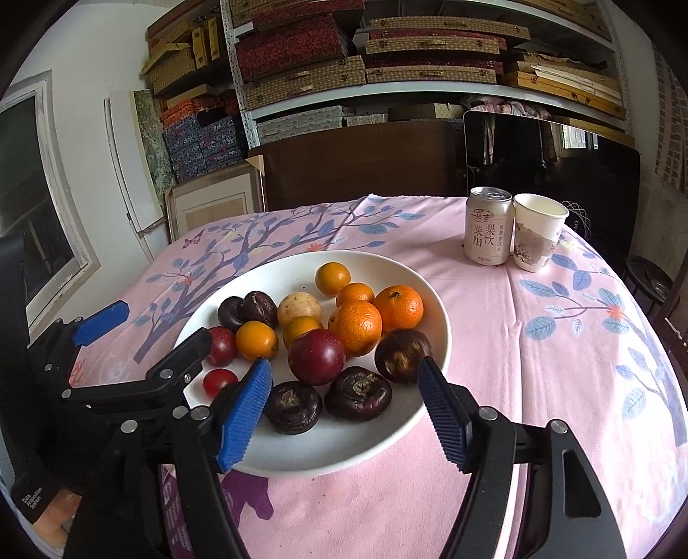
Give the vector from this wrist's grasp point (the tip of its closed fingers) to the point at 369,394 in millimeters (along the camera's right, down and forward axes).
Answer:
(15, 32, 39)

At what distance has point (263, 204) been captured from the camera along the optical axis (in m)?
1.096

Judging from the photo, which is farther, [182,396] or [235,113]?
[235,113]

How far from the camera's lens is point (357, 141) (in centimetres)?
94.0

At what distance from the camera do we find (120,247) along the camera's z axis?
968mm

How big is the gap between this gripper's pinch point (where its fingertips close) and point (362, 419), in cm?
6.1

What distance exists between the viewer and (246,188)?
42.22 inches

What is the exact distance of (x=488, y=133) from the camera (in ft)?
2.402

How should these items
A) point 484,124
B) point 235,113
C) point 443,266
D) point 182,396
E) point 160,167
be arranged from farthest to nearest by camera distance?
point 160,167 > point 235,113 > point 484,124 > point 443,266 > point 182,396

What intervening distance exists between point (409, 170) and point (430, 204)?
0.599m

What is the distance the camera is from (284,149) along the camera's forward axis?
39.94 inches

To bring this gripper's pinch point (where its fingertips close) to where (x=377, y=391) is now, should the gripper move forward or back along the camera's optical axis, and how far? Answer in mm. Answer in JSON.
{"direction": "forward", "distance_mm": 41}

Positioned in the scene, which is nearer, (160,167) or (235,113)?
(235,113)

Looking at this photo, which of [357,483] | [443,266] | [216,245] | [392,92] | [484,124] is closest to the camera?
[357,483]

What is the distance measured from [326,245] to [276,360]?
21.7cm

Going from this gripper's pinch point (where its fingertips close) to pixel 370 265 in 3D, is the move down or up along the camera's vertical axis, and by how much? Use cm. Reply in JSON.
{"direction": "up", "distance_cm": 6.7}

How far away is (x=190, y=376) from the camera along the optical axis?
0.379 feet

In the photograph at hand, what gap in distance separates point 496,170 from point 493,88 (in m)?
0.375

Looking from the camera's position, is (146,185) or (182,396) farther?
(146,185)

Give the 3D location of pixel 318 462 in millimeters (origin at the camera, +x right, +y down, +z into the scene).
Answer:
(-17, 102, 136)

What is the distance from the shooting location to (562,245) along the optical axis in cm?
29.0

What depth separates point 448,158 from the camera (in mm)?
889

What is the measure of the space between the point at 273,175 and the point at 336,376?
1.116 metres

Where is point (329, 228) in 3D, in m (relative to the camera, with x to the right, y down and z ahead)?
(-0.028, -0.111, 0.441)

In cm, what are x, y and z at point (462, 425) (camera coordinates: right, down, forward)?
(3.7, 4.2, 7.1)

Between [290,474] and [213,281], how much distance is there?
1.070 ft

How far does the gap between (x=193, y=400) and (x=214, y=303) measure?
12.2cm
